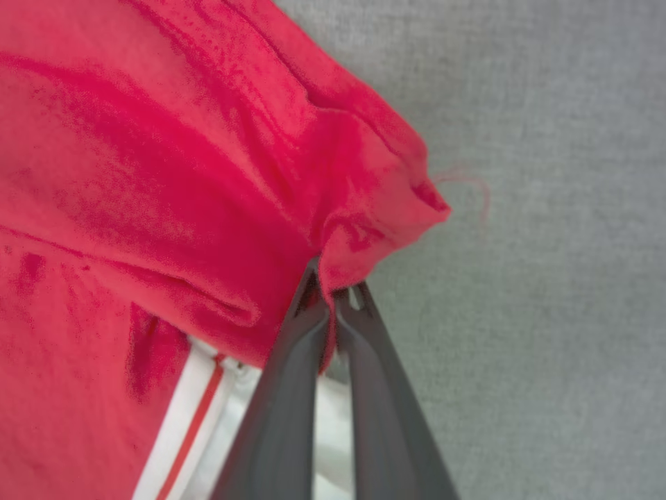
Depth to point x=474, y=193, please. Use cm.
11.5
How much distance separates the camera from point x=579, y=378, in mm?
131
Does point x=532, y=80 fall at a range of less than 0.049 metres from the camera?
nope
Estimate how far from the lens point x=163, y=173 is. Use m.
0.114
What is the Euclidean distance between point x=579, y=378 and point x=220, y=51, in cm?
17.5
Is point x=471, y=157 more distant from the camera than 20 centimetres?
nope
